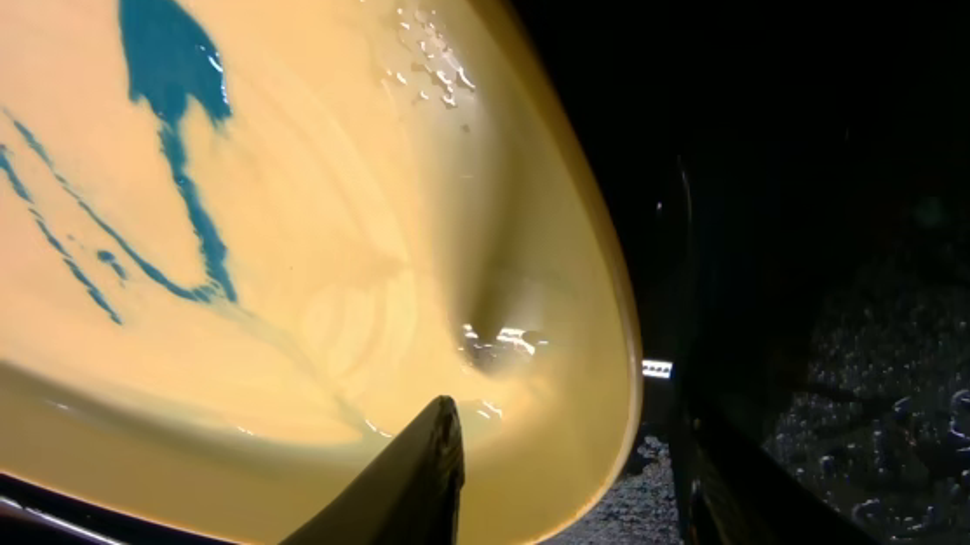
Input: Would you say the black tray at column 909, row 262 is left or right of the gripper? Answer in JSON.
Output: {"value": "right"}
